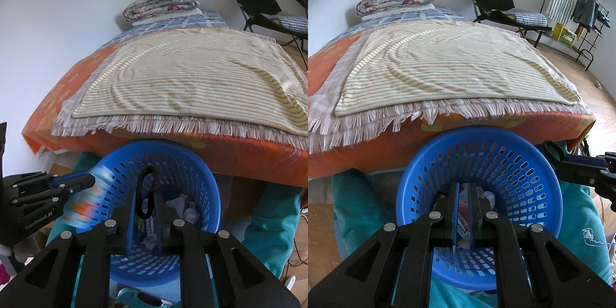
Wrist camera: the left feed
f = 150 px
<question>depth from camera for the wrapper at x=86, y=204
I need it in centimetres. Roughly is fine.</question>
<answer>25 cm</answer>
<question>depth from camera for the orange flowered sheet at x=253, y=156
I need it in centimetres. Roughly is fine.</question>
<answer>17 cm</answer>
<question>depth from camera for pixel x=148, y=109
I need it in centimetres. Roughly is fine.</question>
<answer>22 cm</answer>
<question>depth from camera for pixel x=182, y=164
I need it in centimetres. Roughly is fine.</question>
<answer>26 cm</answer>
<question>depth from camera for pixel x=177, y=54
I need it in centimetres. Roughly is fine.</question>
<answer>29 cm</answer>
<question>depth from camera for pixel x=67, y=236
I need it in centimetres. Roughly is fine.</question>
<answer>6 cm</answer>
